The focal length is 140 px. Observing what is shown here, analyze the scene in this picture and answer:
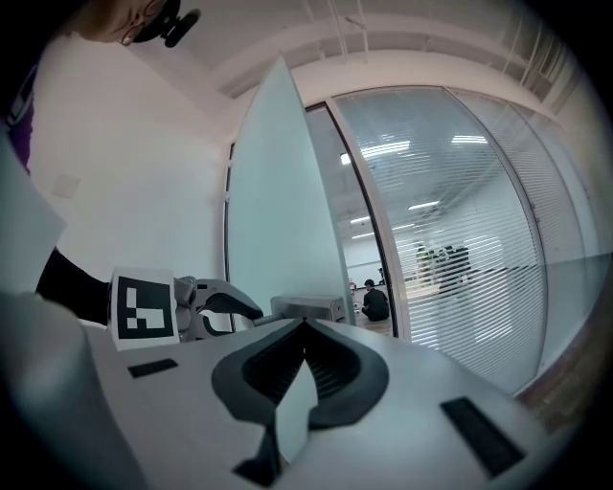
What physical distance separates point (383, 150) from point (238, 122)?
1496mm

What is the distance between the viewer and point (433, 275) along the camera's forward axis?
0.493m

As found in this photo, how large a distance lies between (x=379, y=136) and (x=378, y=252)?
2.171 feet

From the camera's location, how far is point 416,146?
58.6cm

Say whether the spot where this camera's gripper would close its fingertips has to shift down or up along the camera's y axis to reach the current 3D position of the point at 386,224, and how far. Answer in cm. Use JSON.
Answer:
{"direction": "up", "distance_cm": 14.0}

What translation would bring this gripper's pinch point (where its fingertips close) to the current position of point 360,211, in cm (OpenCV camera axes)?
(26.0, -21.1, 53.9)

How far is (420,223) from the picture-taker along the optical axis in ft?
1.775

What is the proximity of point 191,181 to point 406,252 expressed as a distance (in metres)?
1.232

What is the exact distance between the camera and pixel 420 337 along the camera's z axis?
18.14 inches

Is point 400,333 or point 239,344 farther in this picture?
point 400,333

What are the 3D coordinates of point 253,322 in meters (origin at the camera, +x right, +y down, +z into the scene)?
(-0.082, 0.121, 0.200)

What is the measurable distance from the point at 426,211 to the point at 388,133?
505mm

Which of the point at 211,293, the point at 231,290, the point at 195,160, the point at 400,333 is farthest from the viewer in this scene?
the point at 195,160

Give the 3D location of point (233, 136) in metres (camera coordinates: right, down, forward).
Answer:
(-0.682, -1.008, 1.074)

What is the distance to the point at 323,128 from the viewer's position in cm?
79.6

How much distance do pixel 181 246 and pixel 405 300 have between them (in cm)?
108.5

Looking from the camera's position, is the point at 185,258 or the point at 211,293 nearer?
the point at 211,293

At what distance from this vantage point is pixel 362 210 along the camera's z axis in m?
0.644

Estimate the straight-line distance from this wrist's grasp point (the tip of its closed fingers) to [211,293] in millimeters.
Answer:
134

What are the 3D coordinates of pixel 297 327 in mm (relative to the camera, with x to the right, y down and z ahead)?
(-7, 61, 97)

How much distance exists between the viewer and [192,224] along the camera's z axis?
0.701 meters

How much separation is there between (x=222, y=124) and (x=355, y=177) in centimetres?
134.0

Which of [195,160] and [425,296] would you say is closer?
[425,296]

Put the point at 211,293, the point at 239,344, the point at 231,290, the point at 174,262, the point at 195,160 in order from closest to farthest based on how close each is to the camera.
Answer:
1. the point at 239,344
2. the point at 211,293
3. the point at 231,290
4. the point at 174,262
5. the point at 195,160

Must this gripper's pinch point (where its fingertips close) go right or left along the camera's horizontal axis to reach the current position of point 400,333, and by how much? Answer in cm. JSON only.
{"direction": "right", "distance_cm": 39.3}

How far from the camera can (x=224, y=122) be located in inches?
40.69

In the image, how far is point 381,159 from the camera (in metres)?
0.636
